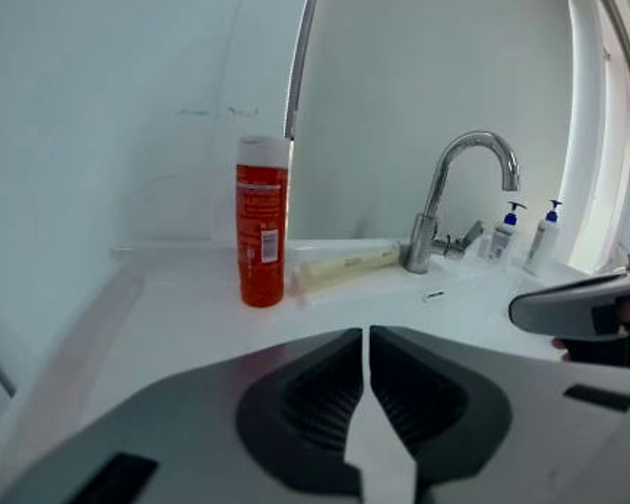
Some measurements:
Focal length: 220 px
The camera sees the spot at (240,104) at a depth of 10.8 inches.
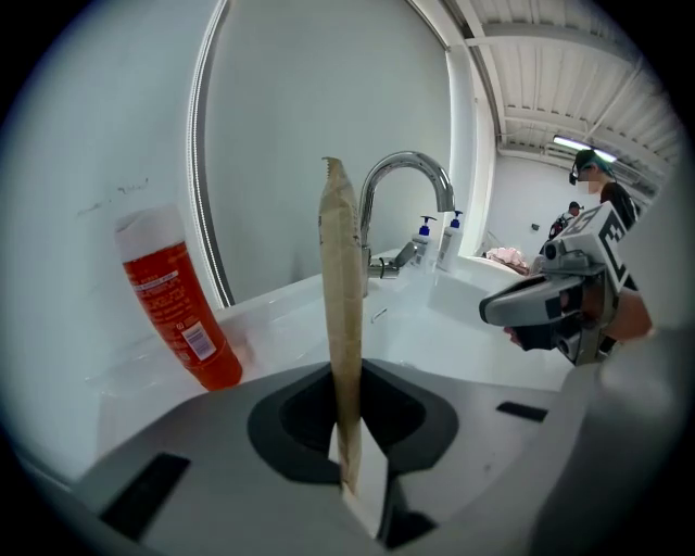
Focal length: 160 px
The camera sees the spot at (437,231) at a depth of 47.3 inches.
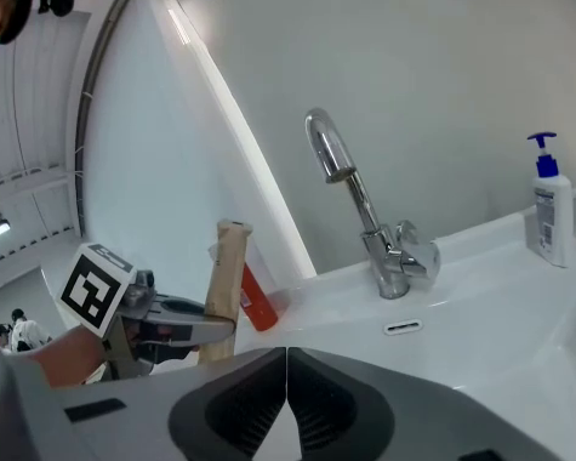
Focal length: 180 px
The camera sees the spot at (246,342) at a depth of 13.6 inches.
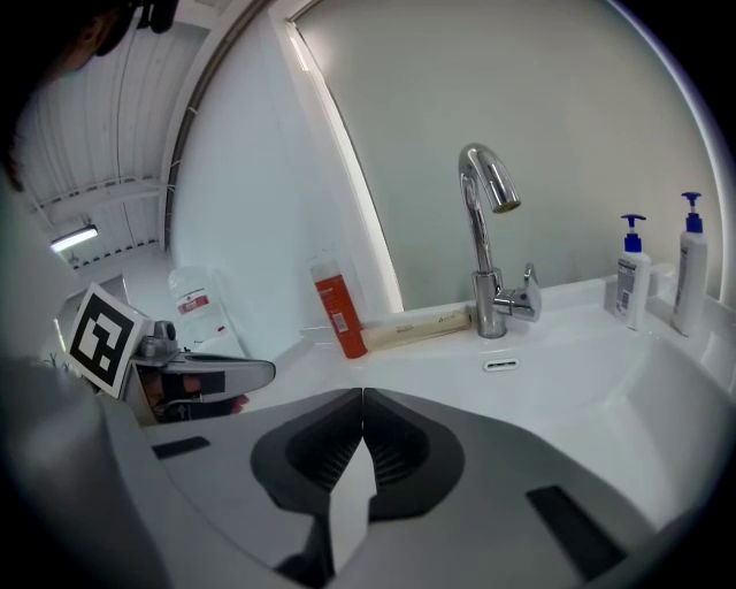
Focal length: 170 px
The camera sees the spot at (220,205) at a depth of 24.3 inches.
